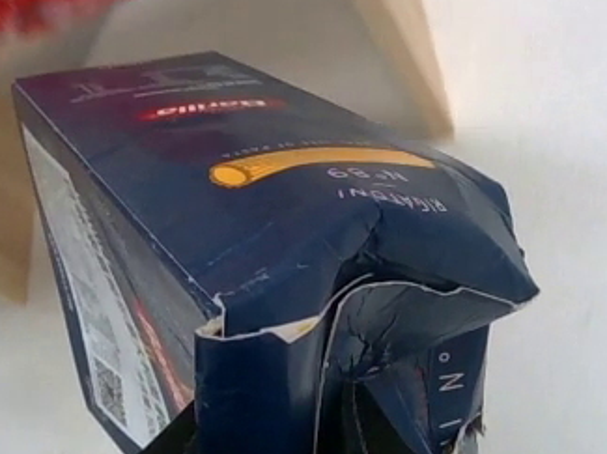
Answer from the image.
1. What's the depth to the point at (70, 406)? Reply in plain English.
21.5 inches, roughly.
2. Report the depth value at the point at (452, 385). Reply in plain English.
About 6.3 inches from the camera.
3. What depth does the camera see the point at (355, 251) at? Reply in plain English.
About 4.9 inches.
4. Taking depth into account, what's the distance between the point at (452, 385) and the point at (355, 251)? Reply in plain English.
Approximately 2.1 inches.
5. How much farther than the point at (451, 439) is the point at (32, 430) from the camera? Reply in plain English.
15.4 inches.
